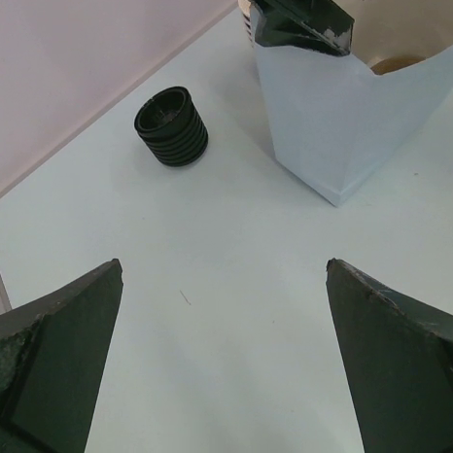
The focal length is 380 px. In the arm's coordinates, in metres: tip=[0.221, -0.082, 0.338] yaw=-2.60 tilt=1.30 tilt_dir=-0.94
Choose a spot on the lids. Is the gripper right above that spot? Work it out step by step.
Lids: at (172, 127)
Spot straight below the gripper: (314, 345)
Error right in the picture ≈ -0.150 m
Error up in the picture ≈ 0.274 m
Picture right, in the arm's axes = (cos(yaw), sin(yaw)) = (cos(-2.60), sin(-2.60)) = (-0.857, -0.516)
Picture up, in the arm's axes = (-sin(yaw), cos(yaw)) = (0.516, -0.857)
Move = error right × picture right + error up × picture up = -0.150 × (-0.857, -0.516) + 0.274 × (0.516, -0.857) = (0.270, -0.157) m
Goal = tip + move = (0.221, -0.082) + (0.270, -0.157) = (0.491, -0.239) m
Length of the move = √(0.270² + (-0.157)²) = 0.312 m
Lined up (within 0.02 m)? 0.312 ≥ 0.02, so no
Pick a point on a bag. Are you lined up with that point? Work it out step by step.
Bag: at (340, 114)
Spot straight below the gripper: (314, 345)
Error right in the picture ≈ 0.058 m
Error up in the picture ≈ 0.164 m
Picture right, in the arm's axes = (cos(yaw), sin(yaw)) = (cos(-2.60), sin(-2.60)) = (-0.857, -0.516)
Picture up, in the arm's axes = (-sin(yaw), cos(yaw)) = (0.516, -0.857)
Move = error right × picture right + error up × picture up = 0.058 × (-0.857, -0.516) + 0.164 × (0.516, -0.857) = (0.035, -0.170) m
Goal = tip + move = (0.221, -0.082) + (0.035, -0.170) = (0.256, -0.252) m
Length of the move = √(0.035² + (-0.170)²) = 0.174 m
Lined up (within 0.02 m)? 0.174 ≥ 0.02, so no
